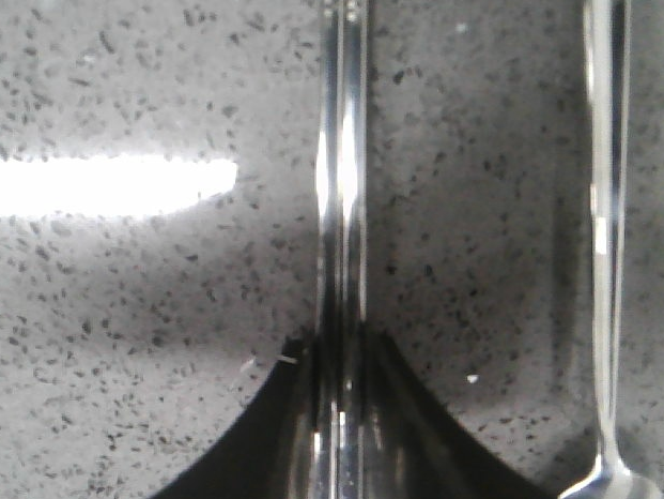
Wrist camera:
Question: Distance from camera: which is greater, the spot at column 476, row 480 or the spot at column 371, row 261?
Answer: spot at column 371, row 261

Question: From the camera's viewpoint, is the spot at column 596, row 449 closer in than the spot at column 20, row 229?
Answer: nope

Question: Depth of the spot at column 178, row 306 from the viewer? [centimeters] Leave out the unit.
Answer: 11.8

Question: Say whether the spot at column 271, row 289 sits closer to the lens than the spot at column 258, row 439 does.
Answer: nope

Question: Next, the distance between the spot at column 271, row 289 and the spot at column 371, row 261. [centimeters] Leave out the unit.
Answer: 2.3

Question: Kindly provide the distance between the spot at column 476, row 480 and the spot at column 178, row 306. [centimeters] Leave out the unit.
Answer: 7.6

